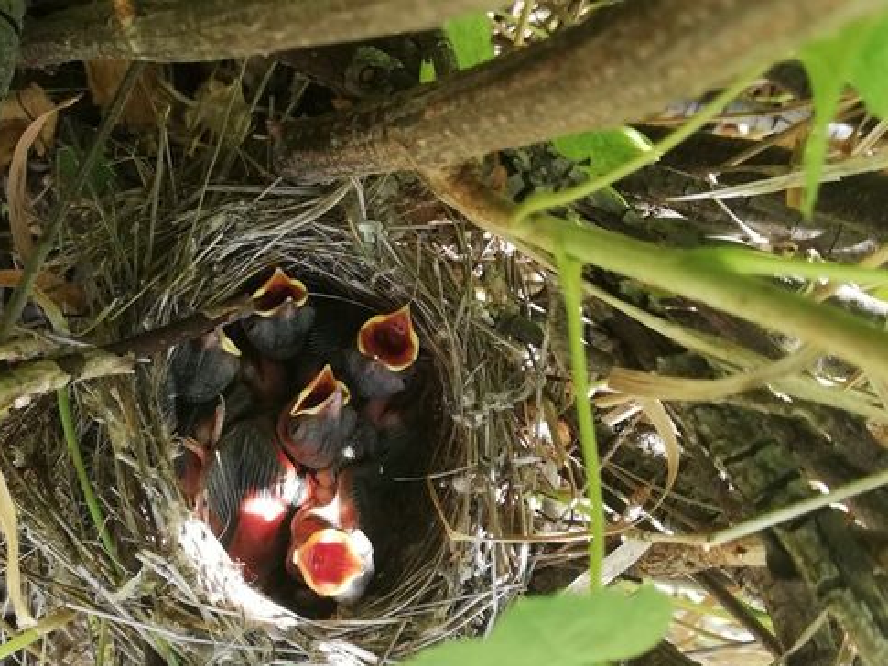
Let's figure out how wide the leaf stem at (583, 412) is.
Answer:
0.1 inches
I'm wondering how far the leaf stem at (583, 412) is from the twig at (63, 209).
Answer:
5.5 inches
